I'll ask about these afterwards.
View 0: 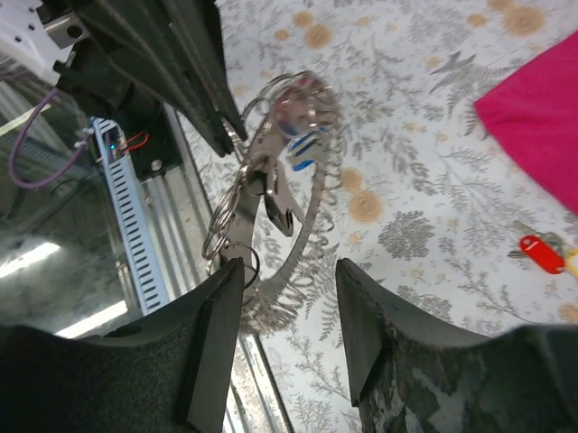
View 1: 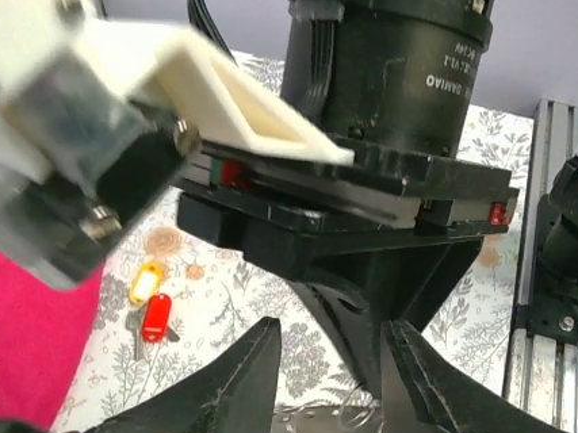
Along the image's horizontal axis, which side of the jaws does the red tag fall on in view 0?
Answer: Right
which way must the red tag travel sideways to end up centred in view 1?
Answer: Right
